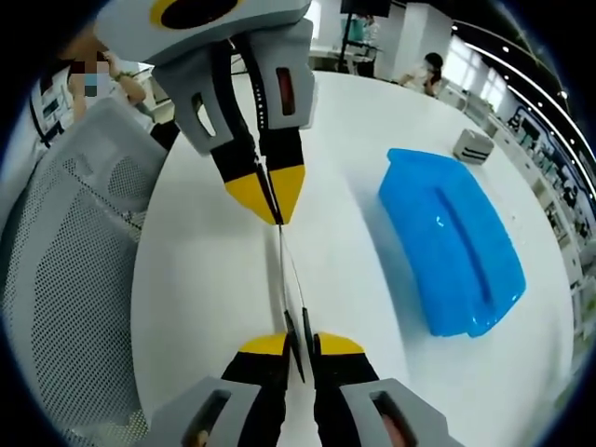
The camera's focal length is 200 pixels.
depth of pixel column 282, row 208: 125 mm
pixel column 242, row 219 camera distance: 166 mm
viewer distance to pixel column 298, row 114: 86 mm
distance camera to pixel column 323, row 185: 192 mm
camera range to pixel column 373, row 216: 176 mm
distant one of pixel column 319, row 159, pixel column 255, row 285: Pixel column 319, row 159
